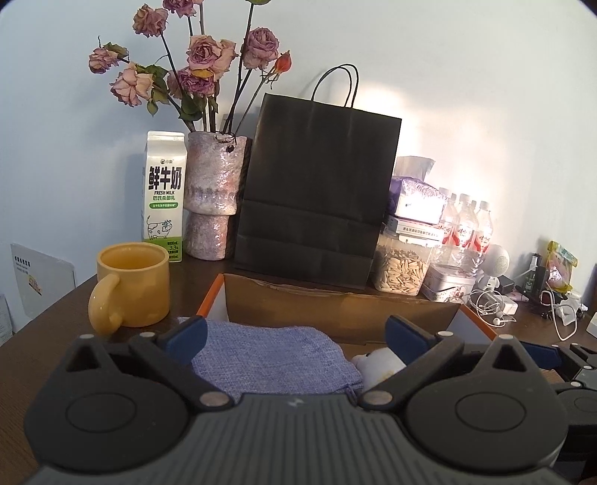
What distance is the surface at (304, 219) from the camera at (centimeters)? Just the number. 49.1
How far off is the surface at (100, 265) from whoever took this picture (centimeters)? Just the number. 25.5
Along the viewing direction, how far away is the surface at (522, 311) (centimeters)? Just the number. 51.3
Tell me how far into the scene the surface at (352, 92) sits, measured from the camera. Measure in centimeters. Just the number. 51.5
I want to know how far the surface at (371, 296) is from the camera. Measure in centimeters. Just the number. 32.7
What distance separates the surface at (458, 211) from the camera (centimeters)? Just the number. 56.4
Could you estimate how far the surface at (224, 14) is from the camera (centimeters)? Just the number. 45.6
